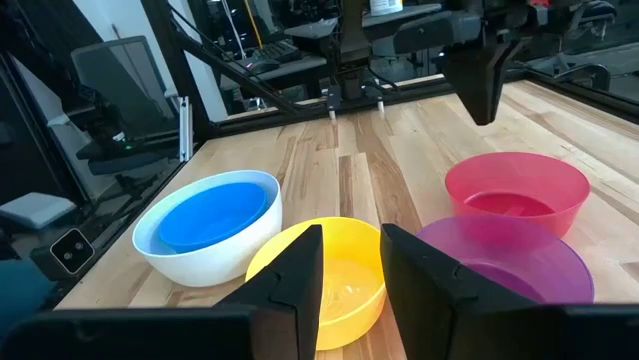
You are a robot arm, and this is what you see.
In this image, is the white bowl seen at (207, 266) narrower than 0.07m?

no

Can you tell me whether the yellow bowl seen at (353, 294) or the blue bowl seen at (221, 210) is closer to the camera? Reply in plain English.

The yellow bowl.

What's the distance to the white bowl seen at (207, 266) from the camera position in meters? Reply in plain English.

0.298m, roughly.

